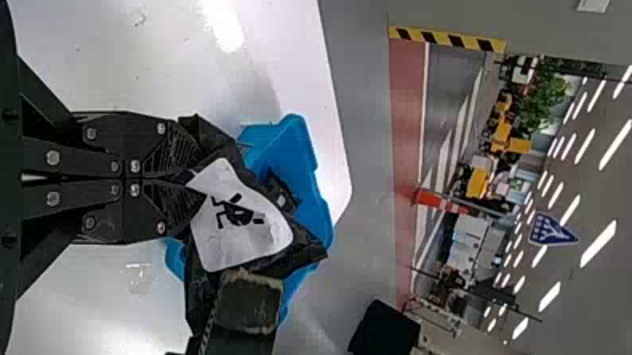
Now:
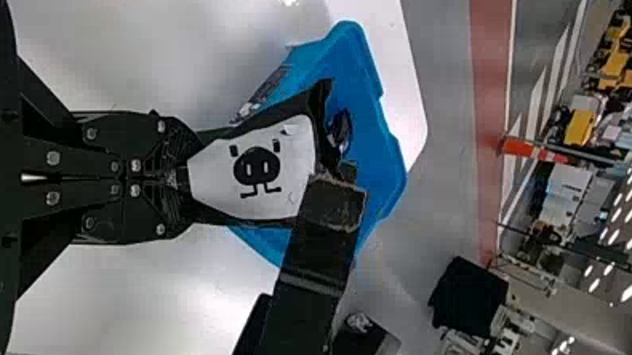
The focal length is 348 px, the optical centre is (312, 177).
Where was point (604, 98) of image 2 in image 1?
[495, 159]
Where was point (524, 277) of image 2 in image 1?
[434, 319]
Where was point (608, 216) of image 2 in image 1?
[501, 261]
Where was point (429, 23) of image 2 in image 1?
[356, 86]
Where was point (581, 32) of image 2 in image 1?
[477, 102]
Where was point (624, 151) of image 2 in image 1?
[512, 205]
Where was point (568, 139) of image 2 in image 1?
[469, 193]
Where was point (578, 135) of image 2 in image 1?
[477, 189]
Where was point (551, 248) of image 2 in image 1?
[456, 291]
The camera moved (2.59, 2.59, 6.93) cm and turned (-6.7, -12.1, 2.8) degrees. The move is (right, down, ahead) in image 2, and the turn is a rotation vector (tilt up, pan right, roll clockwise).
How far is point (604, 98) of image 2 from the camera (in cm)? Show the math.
Same point in image 1: (495, 159)
Lens distortion: small
Corrected for the turn = (495, 159) rotated by (6.7, 12.1, -2.8) degrees = (604, 99)
Parallax in y = 99 - 98 = 1 px, too small to triangulate
Depth by eye ≈ 693.3 cm
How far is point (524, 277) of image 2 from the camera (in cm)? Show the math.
Same point in image 1: (434, 319)
Lens distortion: small
Corrected for the turn = (434, 319) rotated by (6.7, 12.1, -2.8) degrees = (524, 277)
Parallax in x = 524 - 524 = 0 px, too small to triangulate
Depth by eye ≈ 553.3 cm
